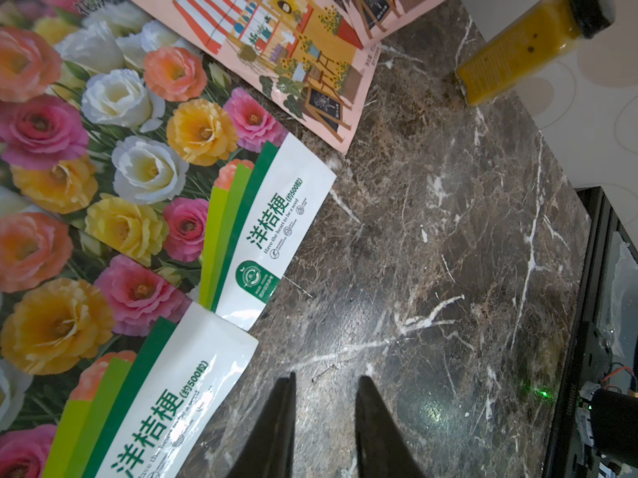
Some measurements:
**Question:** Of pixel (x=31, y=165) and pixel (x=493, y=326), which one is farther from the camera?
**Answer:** pixel (x=493, y=326)

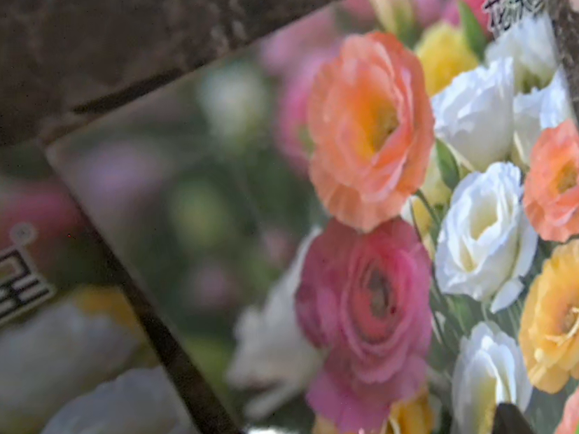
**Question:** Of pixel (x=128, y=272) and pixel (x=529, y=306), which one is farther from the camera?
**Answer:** pixel (x=529, y=306)

